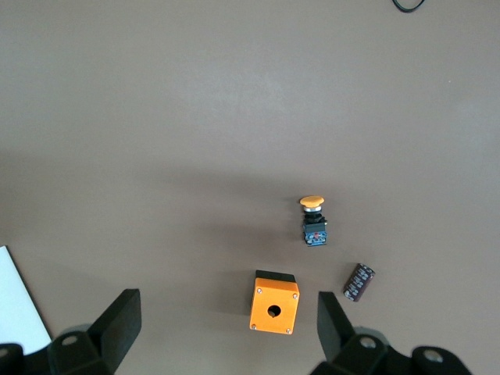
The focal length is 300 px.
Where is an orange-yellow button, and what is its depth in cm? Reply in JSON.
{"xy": [313, 219], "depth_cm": 50.1}
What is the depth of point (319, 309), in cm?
14.1
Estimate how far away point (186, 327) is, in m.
0.569
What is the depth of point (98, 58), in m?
0.481
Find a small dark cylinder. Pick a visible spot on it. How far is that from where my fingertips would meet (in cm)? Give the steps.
Where the fingertips would meet: at (232, 298), depth: about 16.4 cm
Small dark cylinder: at (358, 282), depth: about 52.4 cm
Forward = object depth - fingertip depth = 52.4 - 16.4 = 36.0 cm
Right of the fingertips: about 19.7 cm
Down from the fingertips: about 10.3 cm
Total distance = sqrt(forward^2 + right^2 + down^2) = sqrt(36.0^2 + 19.7^2 + 10.3^2) = 42.3 cm
